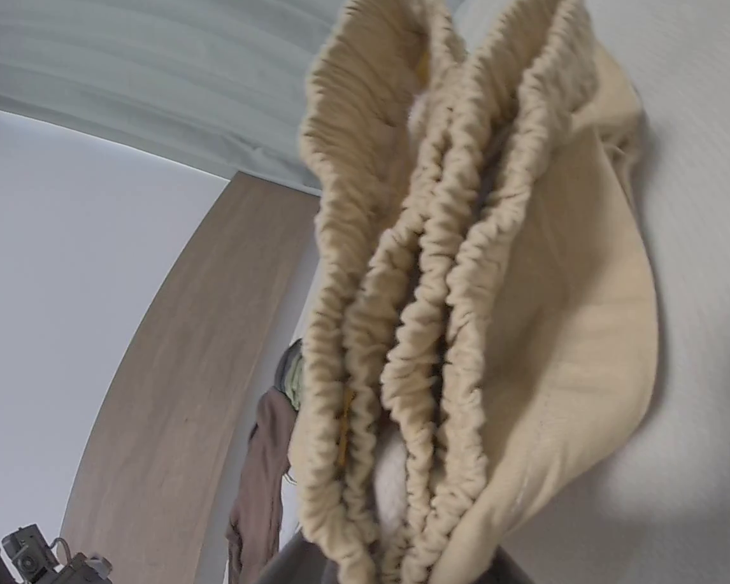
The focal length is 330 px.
Estimate the distance that separates pixel (164, 188) and pixel (247, 137). (in meters) A rough figure will do. Number only.
0.41
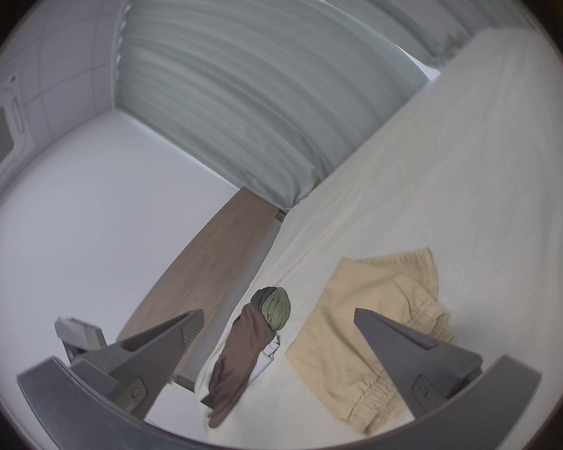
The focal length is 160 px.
Estimate the distance that separates pixel (386, 198) and pixel (284, 183). (in meters) A rough figure will do. Number only.
0.99
